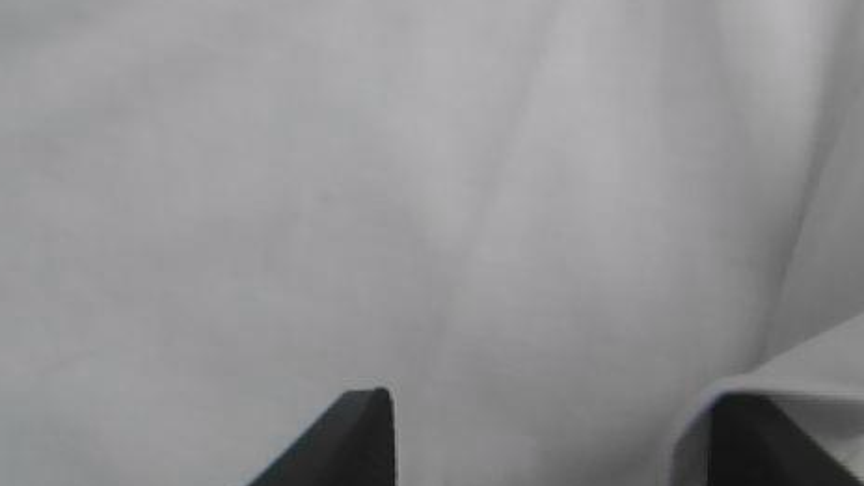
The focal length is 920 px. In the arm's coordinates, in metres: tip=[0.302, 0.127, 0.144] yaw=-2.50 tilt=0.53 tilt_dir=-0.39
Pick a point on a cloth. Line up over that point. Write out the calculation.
Cloth: pixel (533, 121)
Going straight down, the gripper lands at: (625, 406)
Error right in the picture ≈ -0.020 m
Error up in the picture ≈ 0.056 m
Picture right, in the arm's axes = (cos(yaw), sin(yaw)) = (cos(-2.50), sin(-2.50)) = (-0.801, -0.598)
Picture up, in the arm's axes = (-sin(yaw), cos(yaw)) = (0.598, -0.801)
Move = error right · picture right + error up · picture up = -0.020 · (-0.801, -0.598) + 0.056 · (0.598, -0.801) = (0.050, -0.033) m
Goal = tip + move = (0.302, 0.127) + (0.050, -0.033) = (0.352, 0.094) m
Length of the move = √(0.050² + (-0.033)²) = 0.060 m
Already lined up (within 0.02 m)? 0.060 ≥ 0.02, so no
